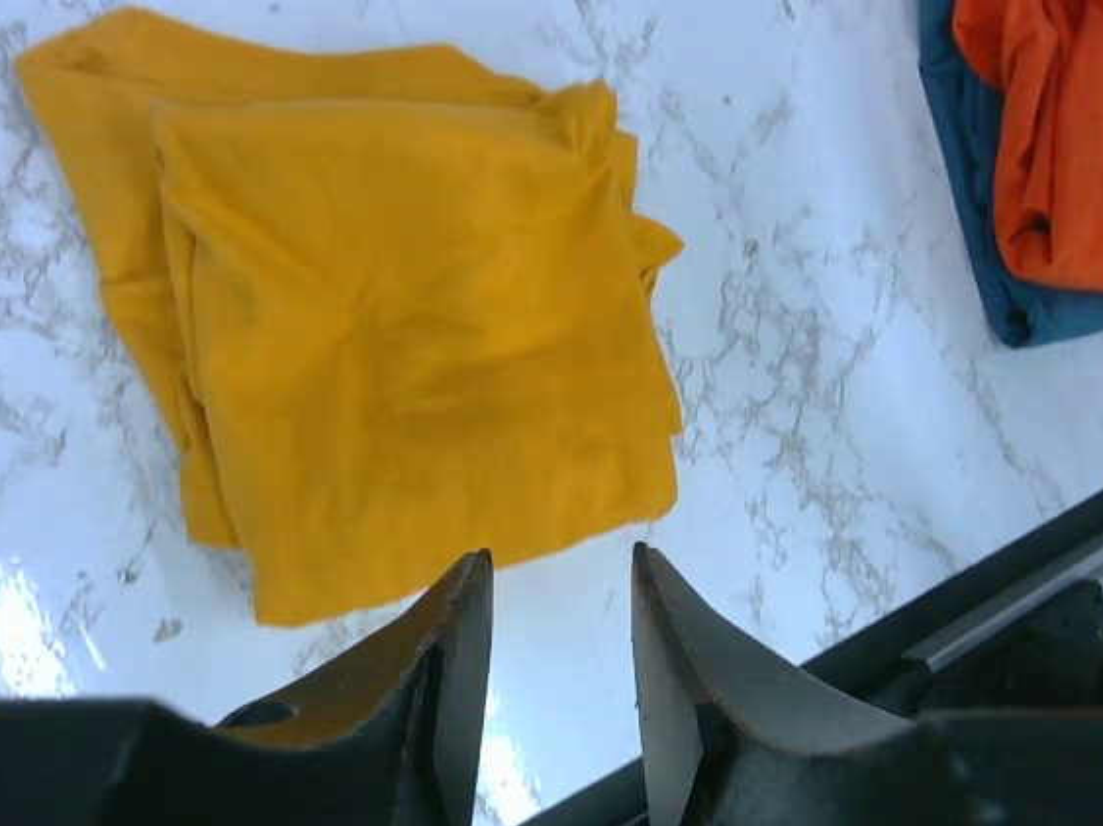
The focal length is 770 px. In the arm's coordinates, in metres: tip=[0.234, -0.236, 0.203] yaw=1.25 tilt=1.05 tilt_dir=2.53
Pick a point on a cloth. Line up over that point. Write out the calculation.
Cloth: pixel (381, 263)
Where the gripper would land: (384, 560)
Error right in the image: about -0.002 m
Error up in the image: about 0.114 m
Image right, in the arm's axes = (cos(yaw), sin(yaw)) = (cos(1.25), sin(1.25)) = (0.315, 0.949)
Image up, in the arm's axes = (-sin(yaw), cos(yaw)) = (-0.949, 0.315)
Move = error right * image right + error up * image up = -0.002 * (0.315, 0.949) + 0.114 * (-0.949, 0.315) = (-0.109, 0.034) m
Goal = tip + move = (0.234, -0.236) + (-0.109, 0.034) = (0.125, -0.202) m
Distance to move = sqrt((-0.109)^2 + 0.034^2) = 0.114 m
Already lined up (within 0.02 m)? 0.114 >= 0.02, so no
